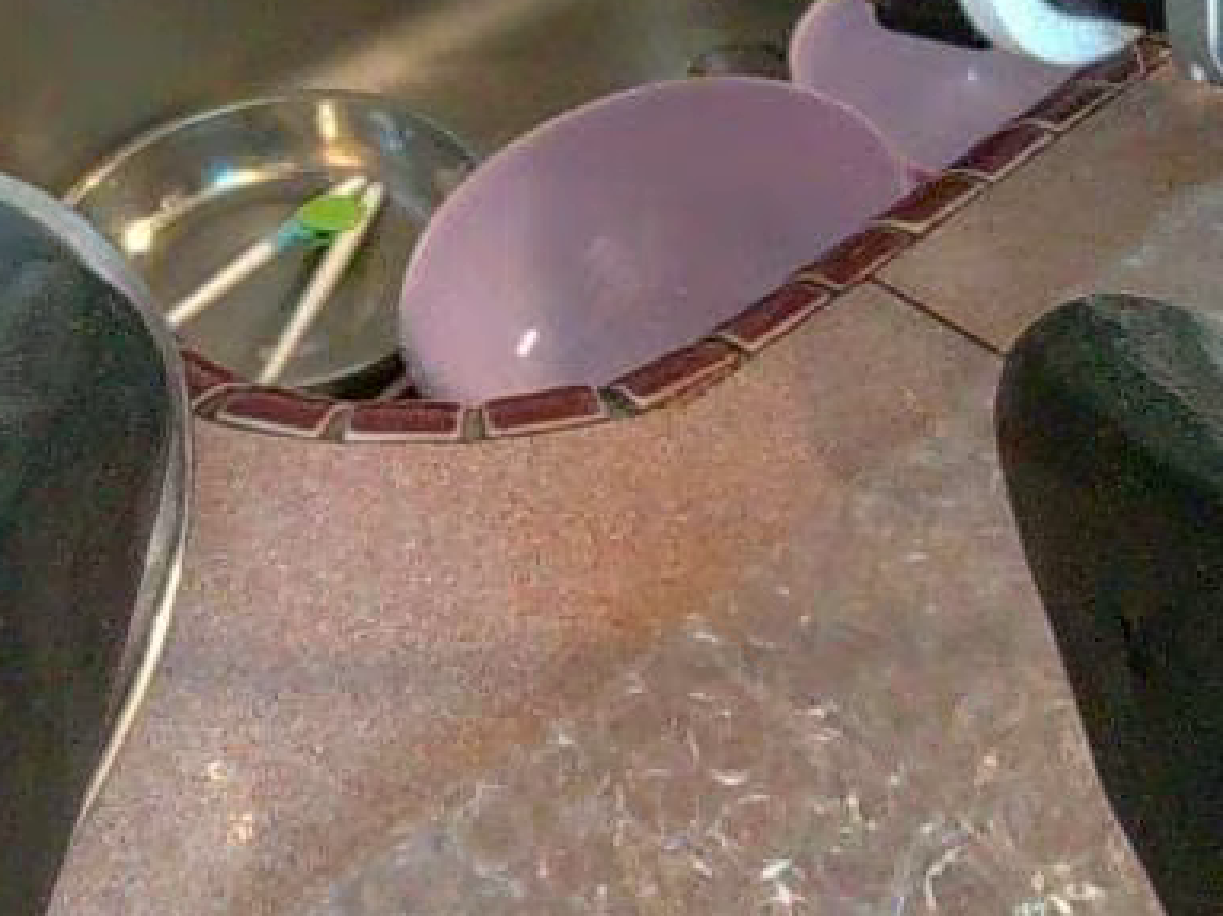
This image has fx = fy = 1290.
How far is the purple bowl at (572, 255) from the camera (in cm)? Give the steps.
True span ≈ 15.1 cm
Edges: (403, 340), (854, 114)
Span in pixels = sqrt((854 - 403)^2 + (340 - 114)^2) = 504 px
Depth = focal length * true span / span in pixels = 1290 * 15.1 / 504 = 38.6 cm
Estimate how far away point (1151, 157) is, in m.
0.224
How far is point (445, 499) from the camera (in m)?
0.188
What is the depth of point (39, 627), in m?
0.075
